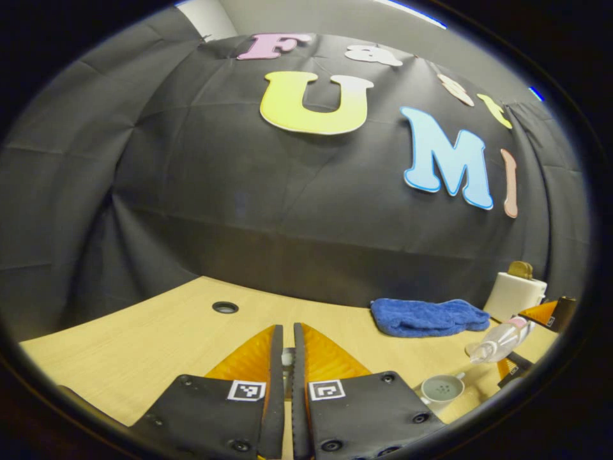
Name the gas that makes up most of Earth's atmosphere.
Nitrogen
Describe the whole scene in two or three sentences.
A gripper with orange fingers and small black-and-white markers reaches over a pale wooden table. A folded blue cloth, a clear bottle, a light-coloured cup and a white container are on the right side. Behind the table, black fabric covers the wall and is decorated with pastel letters.
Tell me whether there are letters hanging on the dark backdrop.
Yes, there are.
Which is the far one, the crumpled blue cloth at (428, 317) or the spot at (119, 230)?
The spot at (119, 230).
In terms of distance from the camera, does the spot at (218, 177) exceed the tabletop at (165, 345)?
Yep.
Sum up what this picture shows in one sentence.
A fisheye view shows a black and orange gripper over a light wooden table, with a few household items on the right and colourful letters on a black backdrop.
